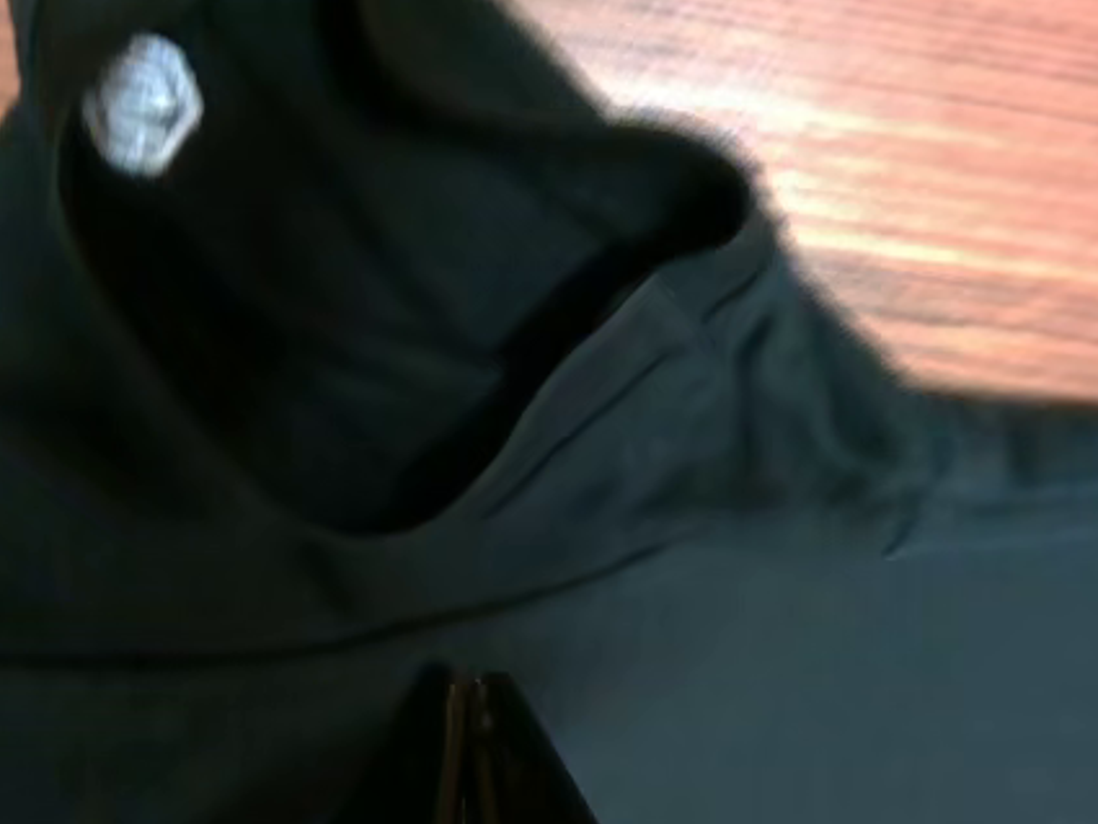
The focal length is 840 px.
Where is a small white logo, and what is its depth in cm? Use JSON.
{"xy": [143, 104], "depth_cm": 12.7}
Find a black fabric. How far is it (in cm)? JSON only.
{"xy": [877, 613], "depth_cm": 15.7}
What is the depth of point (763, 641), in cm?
15.6
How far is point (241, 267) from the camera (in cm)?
13.6
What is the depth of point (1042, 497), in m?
0.155
